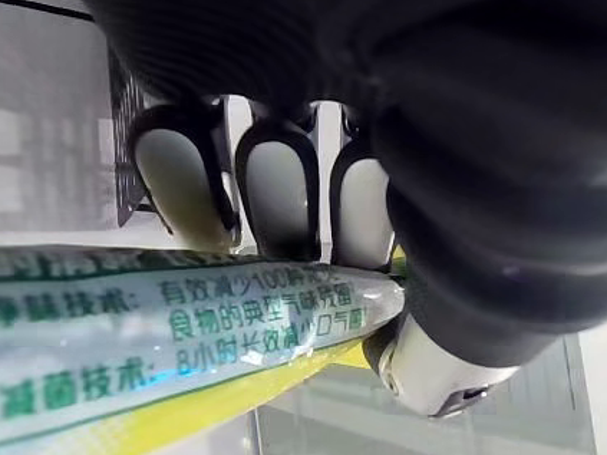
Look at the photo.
From where the camera is, is pixel (187, 128) the more distant one compared to pixel (589, 259)? Yep.
Range to the green toothpaste tube seen at (92, 353)? Give it in millimeters. Number only. 58
Estimate the true distance between the green toothpaste tube seen at (92, 353) and pixel (175, 63). Give it in millimeters. Number only. 51
Guess how far pixel (83, 23) is from the lens. Give it in millimeters. Number only. 822
What's the distance to pixel (191, 427) from the camera position? Give it in millimeters. Number only. 70
